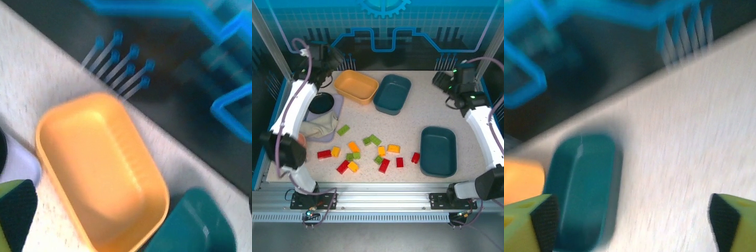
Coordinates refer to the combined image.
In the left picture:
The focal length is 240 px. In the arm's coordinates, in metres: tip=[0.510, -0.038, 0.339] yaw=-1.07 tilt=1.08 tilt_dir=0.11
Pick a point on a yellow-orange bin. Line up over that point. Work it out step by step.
Yellow-orange bin: at (100, 173)
Going straight down, the gripper lands at: (11, 216)
Error right in the picture ≈ 0.129 m
Error up in the picture ≈ 0.075 m
Picture right, in the arm's axes = (cos(yaw), sin(yaw)) = (cos(-1.07), sin(-1.07)) = (0.480, -0.877)
Picture up, in the arm's axes = (-sin(yaw), cos(yaw)) = (0.877, 0.480)
Move = error right × picture right + error up × picture up = 0.129 × (0.480, -0.877) + 0.075 × (0.877, 0.480) = (0.128, -0.077) m
Target = tip + move = (0.510, -0.038) + (0.128, -0.077) = (0.638, -0.115) m
Distance to move = √(0.128² + (-0.077)²) = 0.149 m
Lined up before the move (within 0.02 m)? 0.149 ≥ 0.02, so no
